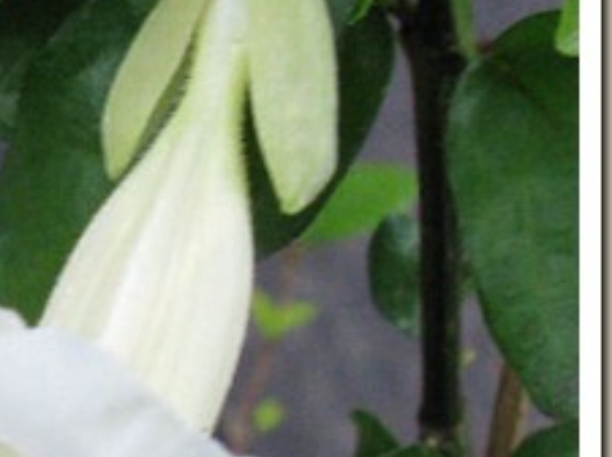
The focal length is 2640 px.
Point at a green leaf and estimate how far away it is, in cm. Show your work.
Location: (523, 205)
Edges: (510, 31), (542, 409)
Size in the image = sqrt((542 - 510)**2 + (409 - 31)**2) = 379 px
Physical size ~ 2.4 cm
Distance = focal length * physical size / size in the image = 2640 * 2.4 / 379 = 16.7 cm
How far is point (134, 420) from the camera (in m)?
0.14
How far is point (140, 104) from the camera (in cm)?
16.1
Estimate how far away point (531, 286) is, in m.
0.17
